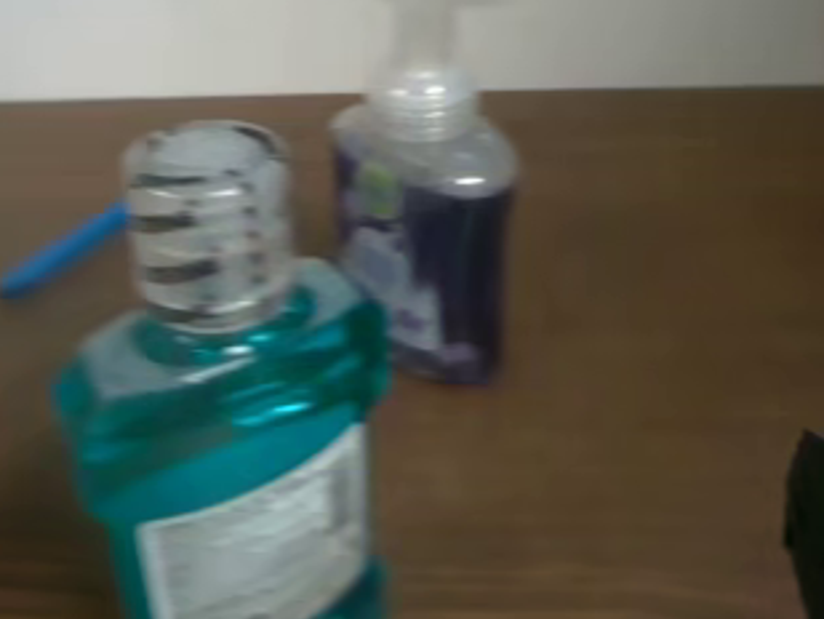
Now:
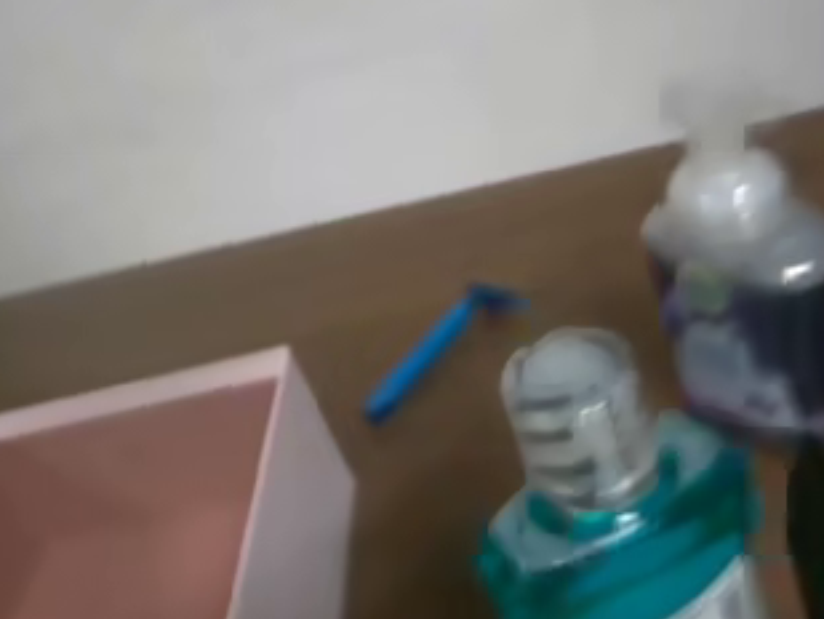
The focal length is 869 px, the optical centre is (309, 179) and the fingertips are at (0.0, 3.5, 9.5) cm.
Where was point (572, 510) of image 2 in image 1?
[180, 335]
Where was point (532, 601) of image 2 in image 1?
[111, 438]
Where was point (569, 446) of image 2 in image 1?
[188, 238]
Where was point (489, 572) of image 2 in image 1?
[67, 404]
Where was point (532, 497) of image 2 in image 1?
[137, 322]
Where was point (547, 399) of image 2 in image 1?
[175, 178]
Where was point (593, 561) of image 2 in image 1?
[192, 395]
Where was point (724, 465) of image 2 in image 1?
[356, 316]
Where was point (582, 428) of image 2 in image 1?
[208, 216]
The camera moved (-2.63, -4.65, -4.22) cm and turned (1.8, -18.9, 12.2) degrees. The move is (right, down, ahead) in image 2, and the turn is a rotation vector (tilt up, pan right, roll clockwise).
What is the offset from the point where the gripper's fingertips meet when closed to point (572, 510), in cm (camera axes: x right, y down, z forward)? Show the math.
Match in image 1: (180, 335)
Lens distortion: small
Corrected for the turn = (180, 335) rotated by (-1.8, 18.9, -12.2) degrees = (507, 359)
Disparity in y = 359 - 510 = -151 px
Pixels from centre = 359 - 179 = 180 px
Depth = (focal length * move down - pixels from centre * move ahead) / disparity = (869 * (-4.65) - 180 * (-4.22)) / (-151) = (-4040.85 - (-759.6)) / (-151) = -3281.25 / (-151) = 21.7 cm
Right of the camera = (x - centre x) * depth / focal length = (572 - 309) * 21.7 / 869 = 6.6 cm
Down from the camera = (y - centre y) * depth / focal length = (510 - 179) * 21.7 / 869 = 8.3 cm
Offset = (right, down, depth) - fingertips = (6.6, 8.3, 21.7) - (0.0, 3.5, 9.5) = (6.6, 4.8, 12.2) cm
Would the fingertips close on that exact spot? no
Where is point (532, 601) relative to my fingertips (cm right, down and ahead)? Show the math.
Match in image 1: (111, 438)
Lens distortion: small
Corrected for the turn = (111, 438) rotated by (-1.8, 18.9, -12.2) degrees = (461, 471)
Disparity in y = 471 - 601 = -130 px
Pixels from centre = 471 - 179 = 292 px
Depth = (focal length * move down - pixels from centre * move ahead) / disparity = (869 * (-4.65) - 292 * (-4.22)) / (-130) = (-4040.85 - (-1232.24)) / (-130) = -2808.61 / (-130) = 21.6 cm
Right of the camera = (x - centre x) * depth / focal length = (532 - 309) * 21.6 / 869 = 5.5 cm
Down from the camera = (y - centre y) * depth / focal length = (601 - 179) * 21.6 / 869 = 10.5 cm
Offset = (right, down, depth) - fingertips = (5.5, 10.5, 21.6) - (0.0, 3.5, 9.5) = (5.5, 7.0, 12.1) cm
Would the fingertips close on that exact spot? no
